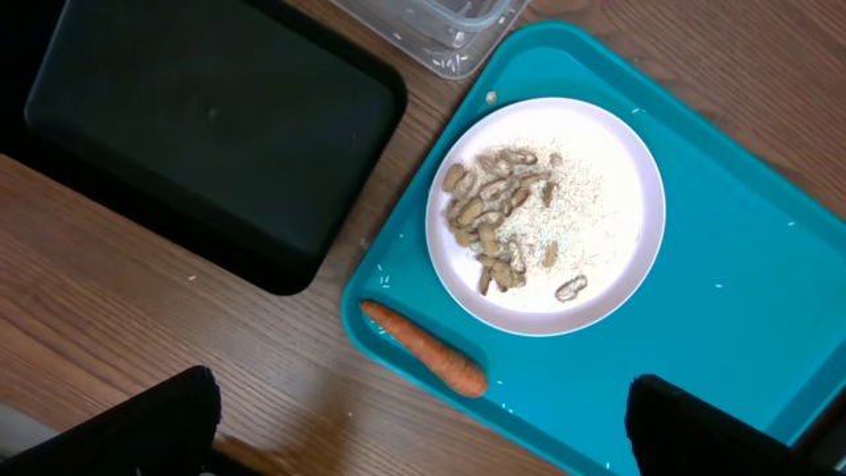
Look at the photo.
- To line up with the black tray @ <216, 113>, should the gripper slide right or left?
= left
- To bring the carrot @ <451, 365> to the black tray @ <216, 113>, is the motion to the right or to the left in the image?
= left
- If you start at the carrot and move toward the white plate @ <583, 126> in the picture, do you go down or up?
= up
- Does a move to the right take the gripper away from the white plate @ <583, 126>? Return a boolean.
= false
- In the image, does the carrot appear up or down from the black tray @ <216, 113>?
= down
